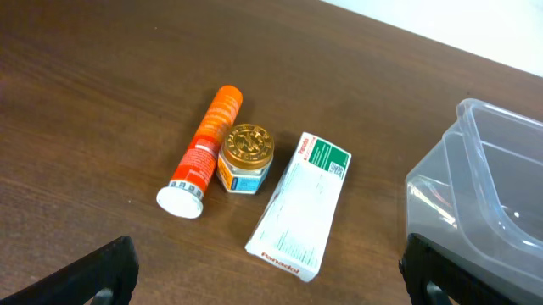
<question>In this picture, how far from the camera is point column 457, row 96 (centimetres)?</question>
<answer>roughly 43.1 cm</answer>
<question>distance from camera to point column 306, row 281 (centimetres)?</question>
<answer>roughly 20.6 cm</answer>
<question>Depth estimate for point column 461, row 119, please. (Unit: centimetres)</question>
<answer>roughly 21.8 cm</answer>
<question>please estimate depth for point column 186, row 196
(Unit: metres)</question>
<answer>roughly 0.196 m</answer>
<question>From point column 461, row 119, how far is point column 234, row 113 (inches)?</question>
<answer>roughly 7.7 in</answer>
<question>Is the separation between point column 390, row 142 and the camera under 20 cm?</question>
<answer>no</answer>
